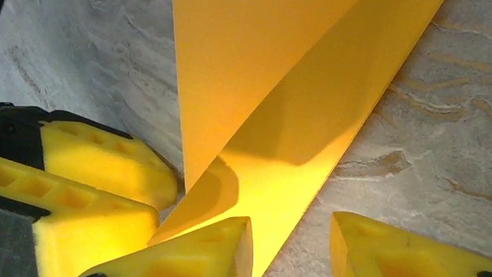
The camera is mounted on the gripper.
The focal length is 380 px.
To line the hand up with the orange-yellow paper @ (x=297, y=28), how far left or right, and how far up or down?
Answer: Right: 0.2 cm, up: 3.8 cm.
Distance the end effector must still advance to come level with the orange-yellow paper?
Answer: 4.3 cm.
